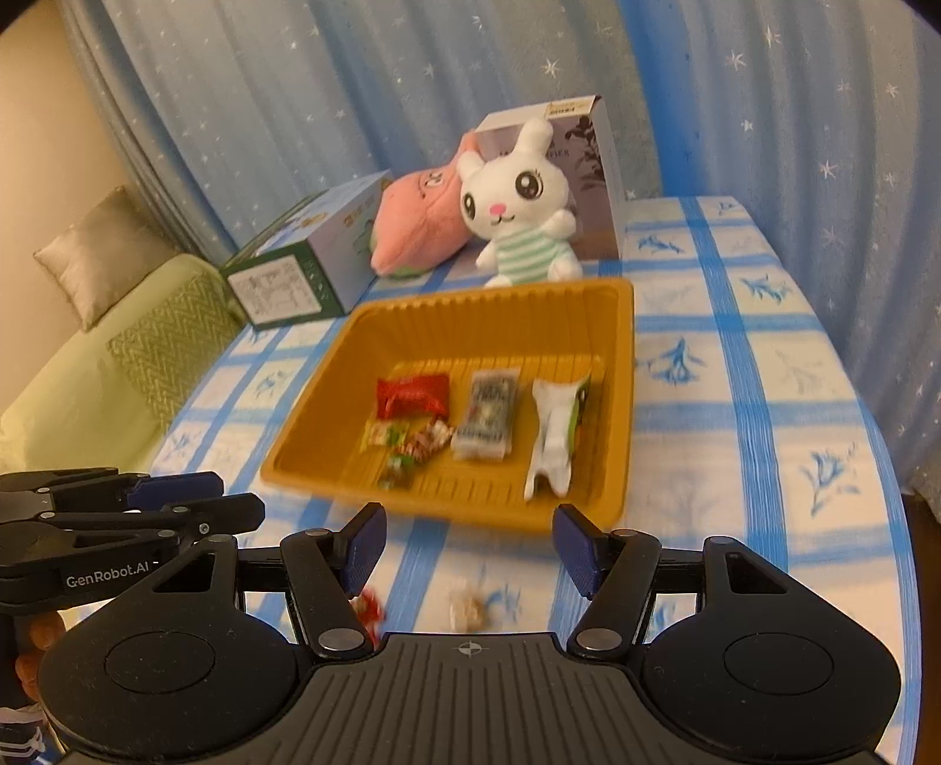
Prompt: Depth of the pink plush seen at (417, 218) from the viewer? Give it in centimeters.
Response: about 52.3 cm

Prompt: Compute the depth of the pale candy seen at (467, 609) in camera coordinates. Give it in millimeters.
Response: about 258 mm

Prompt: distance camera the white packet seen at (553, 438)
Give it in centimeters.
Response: about 30.9 cm

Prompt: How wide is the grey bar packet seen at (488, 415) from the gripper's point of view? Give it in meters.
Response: about 0.038 m

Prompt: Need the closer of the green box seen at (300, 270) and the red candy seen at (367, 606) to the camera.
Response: the red candy

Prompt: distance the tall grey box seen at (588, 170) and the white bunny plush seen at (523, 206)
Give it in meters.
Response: about 0.097 m

